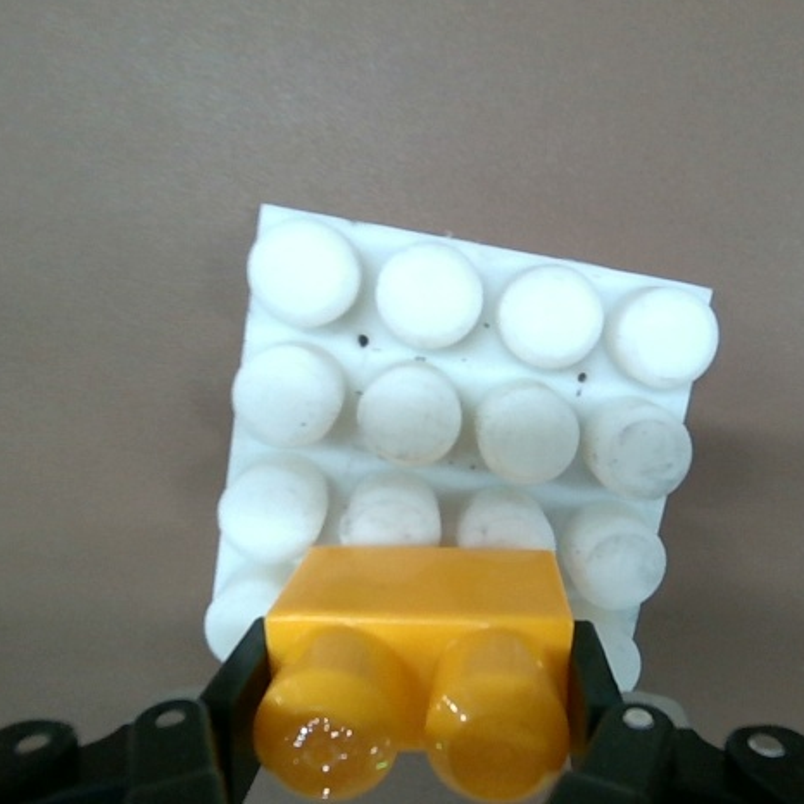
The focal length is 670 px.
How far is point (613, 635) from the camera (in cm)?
18.4
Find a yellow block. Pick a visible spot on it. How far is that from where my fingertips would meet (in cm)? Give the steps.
Where the fingertips would meet: pixel (424, 650), depth ≈ 16.4 cm
Yellow block: pixel (432, 649), depth ≈ 13.4 cm
Forward = object depth − fingertip depth = 13.4 − 16.4 = -3.0 cm
Right of the fingertips ≈ 0.4 cm
Down from the fingertips ≈ -1.1 cm
Total distance = √(forward² + right² + down²) = √((-3.0)² + 0.4² + (-1.1)²) = 3.2 cm
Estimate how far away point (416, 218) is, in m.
0.19
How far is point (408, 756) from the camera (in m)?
0.22
